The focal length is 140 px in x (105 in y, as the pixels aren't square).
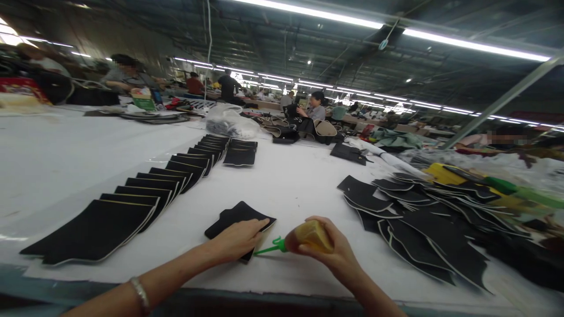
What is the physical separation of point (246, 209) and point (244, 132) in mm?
674

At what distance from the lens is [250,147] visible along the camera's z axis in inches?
27.04

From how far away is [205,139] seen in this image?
0.67m

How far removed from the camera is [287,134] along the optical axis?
1016 millimetres

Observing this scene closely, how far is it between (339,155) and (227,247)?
844mm

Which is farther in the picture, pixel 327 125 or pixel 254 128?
pixel 327 125

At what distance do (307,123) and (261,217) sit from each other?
2.940 feet

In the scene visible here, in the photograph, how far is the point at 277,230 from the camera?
1.093 feet

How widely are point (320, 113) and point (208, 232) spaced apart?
2100mm

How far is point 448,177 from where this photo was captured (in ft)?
2.26

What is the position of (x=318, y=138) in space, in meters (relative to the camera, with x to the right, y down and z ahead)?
(0.309, -0.229, 1.099)

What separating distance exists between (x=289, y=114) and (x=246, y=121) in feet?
4.20

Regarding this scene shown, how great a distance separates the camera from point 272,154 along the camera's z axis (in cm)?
72.8

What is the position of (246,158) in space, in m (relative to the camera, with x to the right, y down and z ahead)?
(-0.146, -0.010, 0.607)

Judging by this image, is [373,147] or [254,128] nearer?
[254,128]

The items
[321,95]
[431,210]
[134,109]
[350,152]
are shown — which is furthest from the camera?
[321,95]

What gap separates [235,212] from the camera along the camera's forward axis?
33.9cm

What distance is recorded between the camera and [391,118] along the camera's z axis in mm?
4879

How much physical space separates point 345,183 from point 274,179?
30.3cm

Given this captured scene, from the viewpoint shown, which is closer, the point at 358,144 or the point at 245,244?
the point at 245,244

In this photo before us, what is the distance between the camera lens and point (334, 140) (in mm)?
1206

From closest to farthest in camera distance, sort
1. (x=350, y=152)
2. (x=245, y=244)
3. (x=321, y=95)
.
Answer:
(x=245, y=244), (x=350, y=152), (x=321, y=95)

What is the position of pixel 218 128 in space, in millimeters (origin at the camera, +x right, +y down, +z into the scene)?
(-388, -273, 869)
